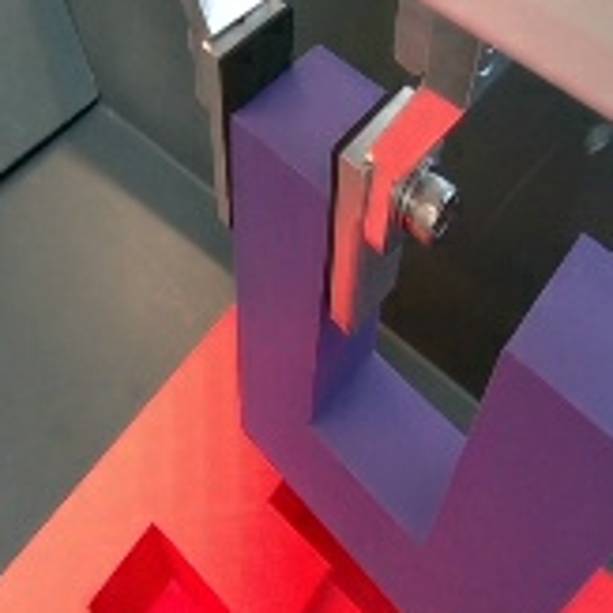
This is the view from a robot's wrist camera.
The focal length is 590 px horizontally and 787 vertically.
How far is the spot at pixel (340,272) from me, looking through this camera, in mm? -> Roughly 132mm from the viewpoint.
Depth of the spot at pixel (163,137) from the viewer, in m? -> About 0.409m from the camera.
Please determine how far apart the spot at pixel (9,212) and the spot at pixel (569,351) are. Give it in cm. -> It's about 37.3cm.
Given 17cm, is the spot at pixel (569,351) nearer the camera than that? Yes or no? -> Yes
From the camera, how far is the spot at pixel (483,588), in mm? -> About 143mm from the camera.
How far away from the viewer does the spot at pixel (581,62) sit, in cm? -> Looks like 7.2cm.
